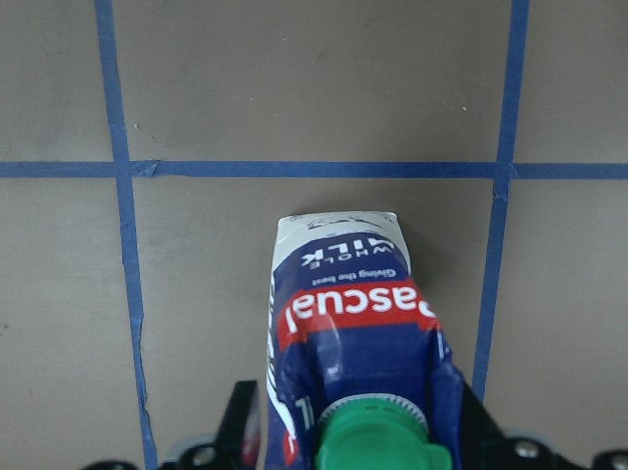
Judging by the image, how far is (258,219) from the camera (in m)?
0.30

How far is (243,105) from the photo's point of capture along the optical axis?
28.0 cm

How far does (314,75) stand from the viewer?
0.900 feet

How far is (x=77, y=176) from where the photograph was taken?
293 millimetres

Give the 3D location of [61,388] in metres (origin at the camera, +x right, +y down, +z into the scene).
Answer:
(-0.182, 0.111, 0.335)

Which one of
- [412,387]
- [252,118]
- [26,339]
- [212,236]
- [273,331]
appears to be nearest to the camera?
[412,387]

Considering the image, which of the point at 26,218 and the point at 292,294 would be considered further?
the point at 26,218

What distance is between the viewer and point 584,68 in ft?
0.89

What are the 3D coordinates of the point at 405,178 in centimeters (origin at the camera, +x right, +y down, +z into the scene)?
(5.7, -3.5, 29.0)

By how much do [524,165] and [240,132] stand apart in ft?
0.57

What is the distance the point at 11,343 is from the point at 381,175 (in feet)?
0.92

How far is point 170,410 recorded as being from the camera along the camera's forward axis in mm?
339

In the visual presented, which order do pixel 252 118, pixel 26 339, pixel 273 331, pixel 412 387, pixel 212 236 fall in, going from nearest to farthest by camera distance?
pixel 412 387
pixel 273 331
pixel 252 118
pixel 212 236
pixel 26 339

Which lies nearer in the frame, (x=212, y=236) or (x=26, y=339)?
(x=212, y=236)

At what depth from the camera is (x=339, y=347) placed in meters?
0.13

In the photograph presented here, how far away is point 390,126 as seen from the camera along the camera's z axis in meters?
0.28

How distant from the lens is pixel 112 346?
0.33m

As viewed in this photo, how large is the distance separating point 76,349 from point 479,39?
331mm

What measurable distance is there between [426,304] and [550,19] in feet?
0.71

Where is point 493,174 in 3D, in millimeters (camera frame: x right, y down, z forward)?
(111, -38, 288)

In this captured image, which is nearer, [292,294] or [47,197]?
[292,294]

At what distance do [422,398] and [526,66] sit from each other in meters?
0.22

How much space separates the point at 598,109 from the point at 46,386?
1.350 ft
